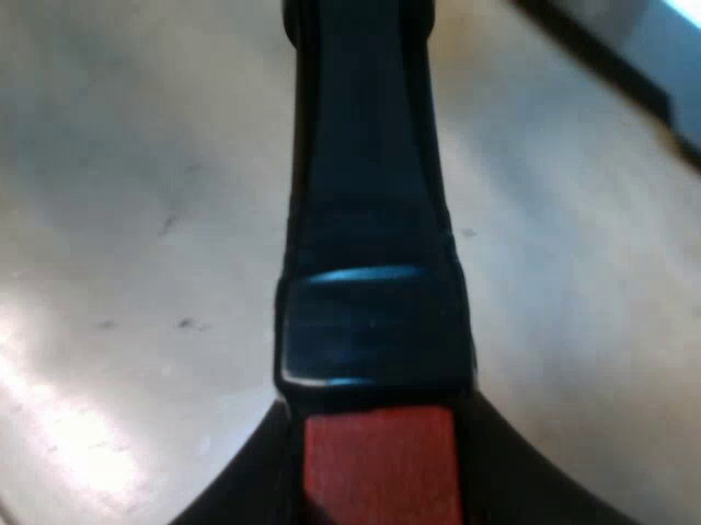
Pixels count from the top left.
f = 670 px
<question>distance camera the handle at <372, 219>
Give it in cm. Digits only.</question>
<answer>9.3</answer>
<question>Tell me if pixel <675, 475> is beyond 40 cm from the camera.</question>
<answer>no</answer>
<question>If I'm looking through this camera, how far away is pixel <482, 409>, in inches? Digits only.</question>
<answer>3.5</answer>
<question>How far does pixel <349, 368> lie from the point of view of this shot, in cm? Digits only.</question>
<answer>8.5</answer>
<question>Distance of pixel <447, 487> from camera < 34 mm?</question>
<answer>no</answer>
